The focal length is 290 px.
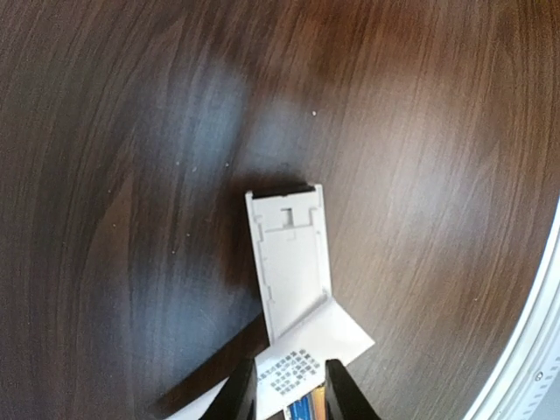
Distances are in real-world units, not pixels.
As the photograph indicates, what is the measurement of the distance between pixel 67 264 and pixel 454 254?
0.701 ft

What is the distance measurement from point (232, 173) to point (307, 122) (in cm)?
4.1

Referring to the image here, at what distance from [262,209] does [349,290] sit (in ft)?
0.221

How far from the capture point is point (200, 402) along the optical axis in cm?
13.5

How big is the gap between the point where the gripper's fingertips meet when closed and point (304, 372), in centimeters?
3.0

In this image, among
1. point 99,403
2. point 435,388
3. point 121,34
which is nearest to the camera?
point 121,34

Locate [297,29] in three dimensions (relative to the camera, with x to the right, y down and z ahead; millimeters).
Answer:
(5, -91, 122)

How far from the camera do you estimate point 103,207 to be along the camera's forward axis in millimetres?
124

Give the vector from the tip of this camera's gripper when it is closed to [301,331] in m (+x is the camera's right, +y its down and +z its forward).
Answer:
(0.005, -0.006, 0.024)

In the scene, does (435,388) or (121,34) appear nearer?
(121,34)

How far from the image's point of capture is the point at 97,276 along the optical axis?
128 millimetres

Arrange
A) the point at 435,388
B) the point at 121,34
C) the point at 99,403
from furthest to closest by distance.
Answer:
the point at 435,388 → the point at 99,403 → the point at 121,34

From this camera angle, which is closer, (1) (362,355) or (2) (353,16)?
(2) (353,16)

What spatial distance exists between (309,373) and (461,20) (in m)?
0.212

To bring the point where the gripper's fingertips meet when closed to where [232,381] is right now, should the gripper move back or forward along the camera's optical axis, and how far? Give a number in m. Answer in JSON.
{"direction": "back", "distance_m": 0.018}

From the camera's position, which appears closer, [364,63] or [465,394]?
[364,63]

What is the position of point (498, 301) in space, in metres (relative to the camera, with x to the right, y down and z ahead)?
(0.144, 0.057, 0.161)

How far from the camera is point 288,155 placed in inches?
5.14

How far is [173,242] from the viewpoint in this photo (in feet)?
0.428

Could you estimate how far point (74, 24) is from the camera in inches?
4.16

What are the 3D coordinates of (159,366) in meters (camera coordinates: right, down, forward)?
(-0.071, 0.082, 0.139)

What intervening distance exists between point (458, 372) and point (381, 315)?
0.302 feet

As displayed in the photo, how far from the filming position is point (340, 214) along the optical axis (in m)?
0.138

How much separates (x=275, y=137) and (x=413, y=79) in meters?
0.080

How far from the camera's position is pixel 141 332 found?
0.135 metres

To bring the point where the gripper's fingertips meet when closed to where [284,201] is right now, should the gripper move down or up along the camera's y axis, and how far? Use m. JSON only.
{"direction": "up", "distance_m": 0.059}

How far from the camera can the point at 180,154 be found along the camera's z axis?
12.5 cm
